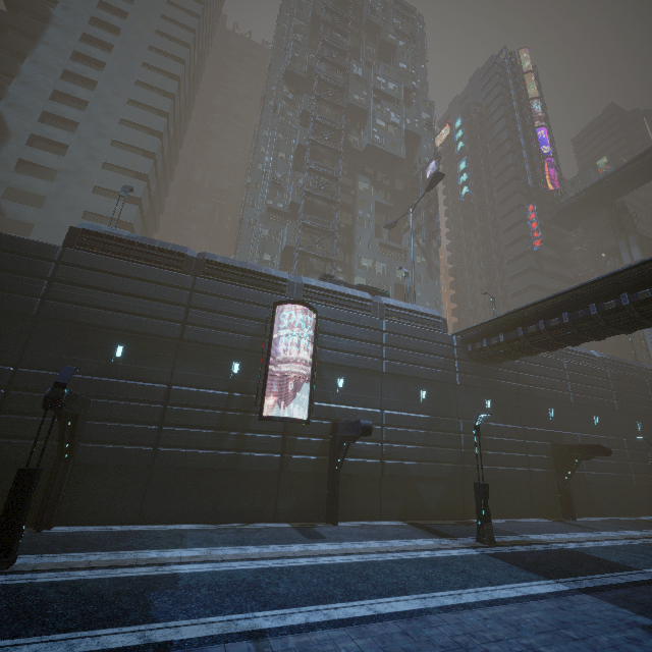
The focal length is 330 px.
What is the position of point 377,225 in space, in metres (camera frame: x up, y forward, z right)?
(14.17, 46.03, 7.26)

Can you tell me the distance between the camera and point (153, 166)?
34.8 metres

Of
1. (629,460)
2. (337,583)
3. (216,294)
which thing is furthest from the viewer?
(629,460)

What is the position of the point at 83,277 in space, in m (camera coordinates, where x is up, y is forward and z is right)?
(2.34, 15.74, -11.73)

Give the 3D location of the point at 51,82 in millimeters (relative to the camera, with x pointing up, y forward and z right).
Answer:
(24324, 32500, -27371)

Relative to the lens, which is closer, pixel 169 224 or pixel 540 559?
pixel 540 559

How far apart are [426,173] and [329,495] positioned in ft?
145

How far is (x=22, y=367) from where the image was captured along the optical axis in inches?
559

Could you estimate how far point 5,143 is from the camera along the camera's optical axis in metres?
29.2

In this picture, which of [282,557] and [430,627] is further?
[282,557]

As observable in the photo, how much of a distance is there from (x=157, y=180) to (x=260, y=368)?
32929mm

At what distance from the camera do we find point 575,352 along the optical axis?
98.2ft

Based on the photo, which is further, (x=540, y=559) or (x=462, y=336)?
(x=462, y=336)

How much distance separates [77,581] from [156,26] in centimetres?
5482

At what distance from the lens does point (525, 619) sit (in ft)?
26.2

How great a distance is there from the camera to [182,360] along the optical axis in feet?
54.3

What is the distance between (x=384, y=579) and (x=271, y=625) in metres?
4.34

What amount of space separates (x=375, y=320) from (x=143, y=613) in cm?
1756

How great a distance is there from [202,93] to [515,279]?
82979 millimetres

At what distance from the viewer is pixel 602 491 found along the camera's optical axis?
25375mm

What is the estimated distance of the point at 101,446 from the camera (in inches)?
555

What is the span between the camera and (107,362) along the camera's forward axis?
15281 millimetres

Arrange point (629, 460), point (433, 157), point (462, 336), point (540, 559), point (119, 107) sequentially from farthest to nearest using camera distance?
point (433, 157) → point (119, 107) → point (629, 460) → point (462, 336) → point (540, 559)
